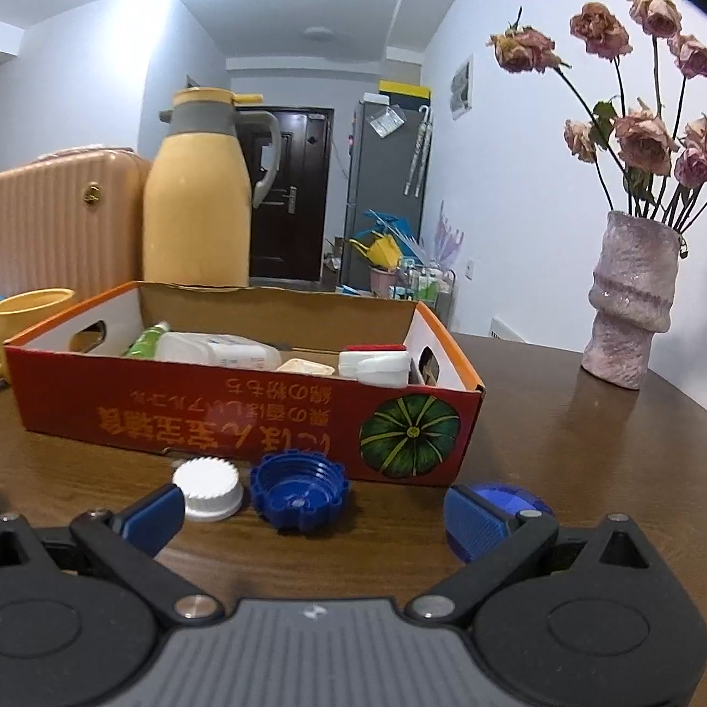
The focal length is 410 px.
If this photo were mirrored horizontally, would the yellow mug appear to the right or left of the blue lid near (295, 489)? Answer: right
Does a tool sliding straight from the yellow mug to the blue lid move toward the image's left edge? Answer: no
